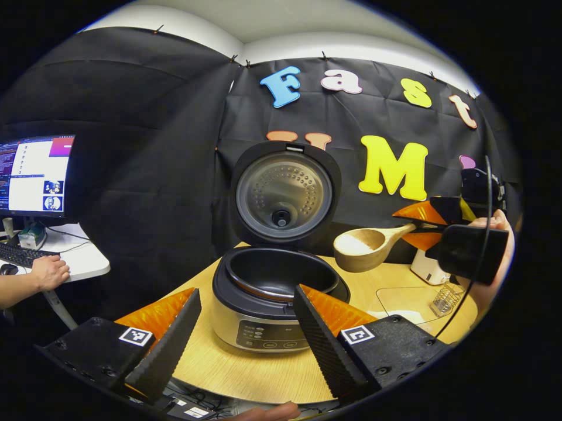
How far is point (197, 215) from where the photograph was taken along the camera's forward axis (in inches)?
33.19

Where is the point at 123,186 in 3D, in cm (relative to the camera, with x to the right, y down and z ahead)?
(-64.7, -12.1, 56.2)

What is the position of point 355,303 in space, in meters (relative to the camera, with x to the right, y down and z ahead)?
(0.204, 0.268, 0.402)

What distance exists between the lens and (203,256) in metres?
0.90

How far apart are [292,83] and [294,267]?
3.298 feet

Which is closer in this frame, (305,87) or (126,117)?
(126,117)

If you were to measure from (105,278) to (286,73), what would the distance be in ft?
5.01

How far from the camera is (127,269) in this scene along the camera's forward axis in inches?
23.51

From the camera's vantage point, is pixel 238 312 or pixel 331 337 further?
pixel 238 312

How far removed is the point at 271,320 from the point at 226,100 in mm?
1149

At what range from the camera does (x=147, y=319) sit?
6.7cm

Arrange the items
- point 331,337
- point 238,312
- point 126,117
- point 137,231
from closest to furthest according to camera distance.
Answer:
point 331,337 < point 238,312 < point 126,117 < point 137,231

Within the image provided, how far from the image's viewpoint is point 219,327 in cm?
20.7

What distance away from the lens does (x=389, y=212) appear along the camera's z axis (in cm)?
69.4

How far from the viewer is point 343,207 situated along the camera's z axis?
0.75 meters

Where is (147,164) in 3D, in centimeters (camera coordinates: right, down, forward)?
(-56.5, -23.3, 63.0)

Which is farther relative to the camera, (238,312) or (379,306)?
(379,306)

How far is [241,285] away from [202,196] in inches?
28.90

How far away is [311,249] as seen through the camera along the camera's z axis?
0.80 meters

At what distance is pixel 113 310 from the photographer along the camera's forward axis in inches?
19.88

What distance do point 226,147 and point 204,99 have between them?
0.35 meters

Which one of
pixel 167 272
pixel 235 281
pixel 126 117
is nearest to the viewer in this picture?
pixel 235 281

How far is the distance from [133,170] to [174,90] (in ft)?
1.61
